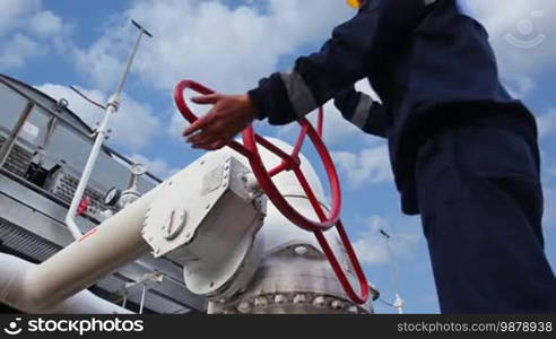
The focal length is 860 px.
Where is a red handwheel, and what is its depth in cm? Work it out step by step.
Pixel: (296, 168)
Edges: (190, 80), (368, 290)
Apparent size = √((368 − 190)² + (290 − 80)²) = 275 px
Physical size ≈ 68.0 cm
Depth = focal length × physical size ÷ apparent size = 860 × 68.0 ÷ 275 = 212.7 cm
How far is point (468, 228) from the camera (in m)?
1.75
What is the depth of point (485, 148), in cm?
181.4
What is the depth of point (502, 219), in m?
1.75
